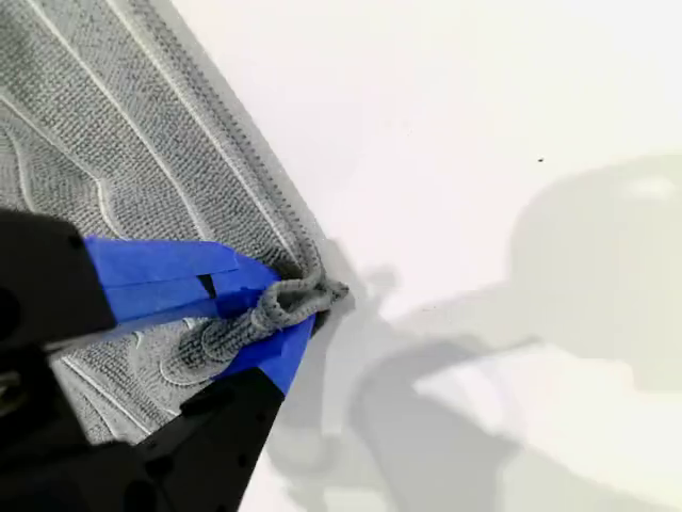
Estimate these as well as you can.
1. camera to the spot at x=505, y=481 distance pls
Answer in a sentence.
The depth at the spot at x=505, y=481 is 16.2 centimeters.
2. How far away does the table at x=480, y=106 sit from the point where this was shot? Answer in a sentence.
The table at x=480, y=106 has a depth from the camera of 12.7 centimeters.
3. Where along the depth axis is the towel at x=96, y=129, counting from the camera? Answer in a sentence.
From where the picture was taken, the towel at x=96, y=129 is about 15.2 centimeters away.
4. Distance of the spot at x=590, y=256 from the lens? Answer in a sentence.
The spot at x=590, y=256 is at a depth of 13.0 centimeters.
